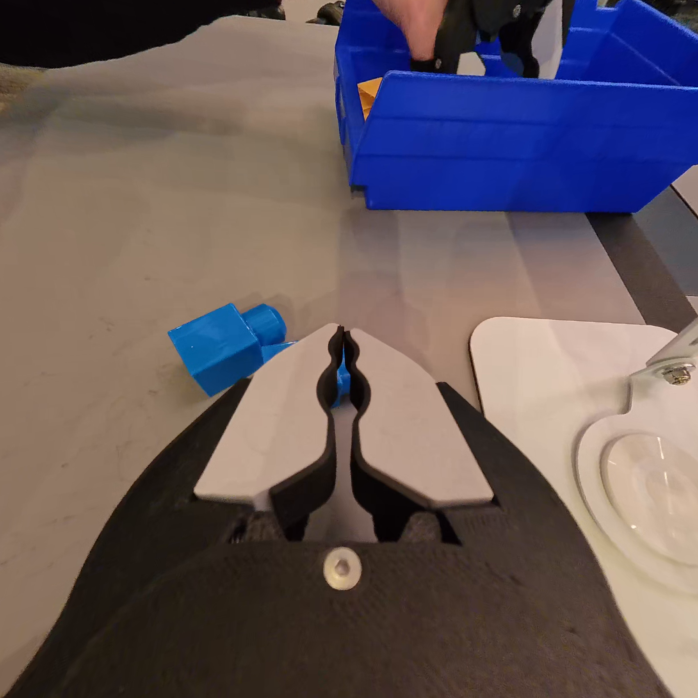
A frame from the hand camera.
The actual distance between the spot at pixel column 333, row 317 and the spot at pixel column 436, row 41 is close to 8.4 in.
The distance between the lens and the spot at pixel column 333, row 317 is 8.6 in.
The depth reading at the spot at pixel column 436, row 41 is 9.0 in.
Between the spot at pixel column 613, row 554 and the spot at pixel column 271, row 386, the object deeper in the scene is the spot at pixel column 613, row 554.
